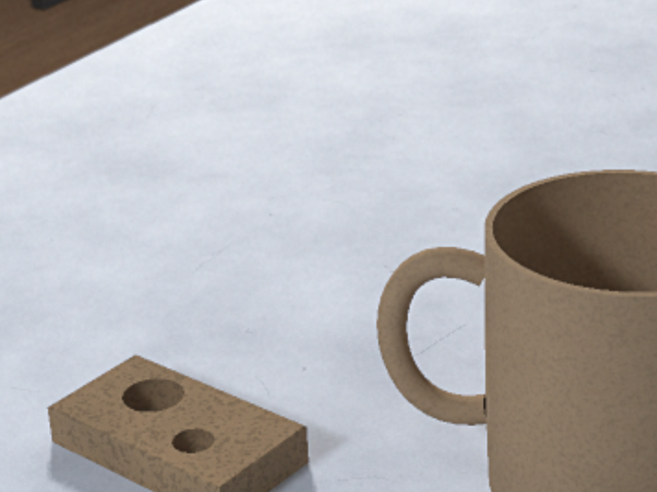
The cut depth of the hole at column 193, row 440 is 0.008 m.
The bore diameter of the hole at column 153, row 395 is 0.022 m.
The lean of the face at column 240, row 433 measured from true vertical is 90 deg.
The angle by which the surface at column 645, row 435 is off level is 89 deg.
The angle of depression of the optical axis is 27 deg.
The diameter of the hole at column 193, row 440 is 0.015 m.
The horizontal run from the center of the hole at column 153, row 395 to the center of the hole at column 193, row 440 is 0.034 m.
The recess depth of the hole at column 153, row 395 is 0.011 m.
